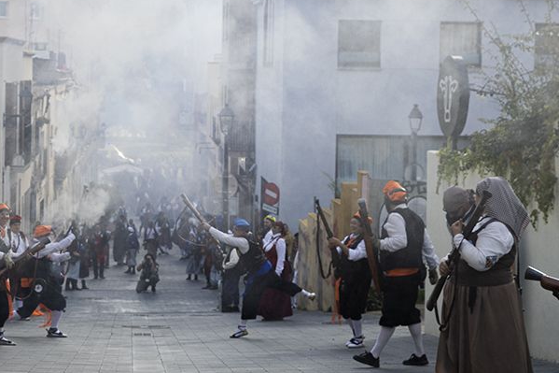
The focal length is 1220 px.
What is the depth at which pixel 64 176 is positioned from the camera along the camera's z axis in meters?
54.7

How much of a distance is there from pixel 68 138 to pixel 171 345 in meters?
44.3

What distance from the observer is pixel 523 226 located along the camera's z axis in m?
7.59

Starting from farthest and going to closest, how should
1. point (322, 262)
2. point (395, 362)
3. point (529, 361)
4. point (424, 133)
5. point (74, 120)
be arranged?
point (74, 120)
point (424, 133)
point (322, 262)
point (395, 362)
point (529, 361)

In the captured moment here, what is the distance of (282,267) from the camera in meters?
15.3

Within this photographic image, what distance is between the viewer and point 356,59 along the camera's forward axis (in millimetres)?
29582

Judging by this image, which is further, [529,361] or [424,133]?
[424,133]

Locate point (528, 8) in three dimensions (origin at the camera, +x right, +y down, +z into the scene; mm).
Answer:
(6058, -4328, 30108)

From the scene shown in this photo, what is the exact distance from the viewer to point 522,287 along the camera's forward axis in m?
11.9

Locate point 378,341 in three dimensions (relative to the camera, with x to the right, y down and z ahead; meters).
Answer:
(0.84, 1.33, 10.61)

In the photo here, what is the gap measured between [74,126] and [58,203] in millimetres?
10064

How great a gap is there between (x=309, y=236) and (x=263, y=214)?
796cm

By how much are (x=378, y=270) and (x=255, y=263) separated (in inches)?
169

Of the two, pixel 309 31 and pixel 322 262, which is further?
pixel 309 31

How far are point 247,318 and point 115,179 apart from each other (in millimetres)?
52584

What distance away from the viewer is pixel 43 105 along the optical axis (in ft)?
141

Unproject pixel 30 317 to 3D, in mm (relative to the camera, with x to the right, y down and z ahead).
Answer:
(-3496, 1837, 16982)

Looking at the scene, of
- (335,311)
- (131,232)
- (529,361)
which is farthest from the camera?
(131,232)

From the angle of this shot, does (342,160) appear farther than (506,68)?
Yes

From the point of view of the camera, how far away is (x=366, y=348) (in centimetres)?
1241

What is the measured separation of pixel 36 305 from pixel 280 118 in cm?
1606

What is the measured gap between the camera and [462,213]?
7781 mm

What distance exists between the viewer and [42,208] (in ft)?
144
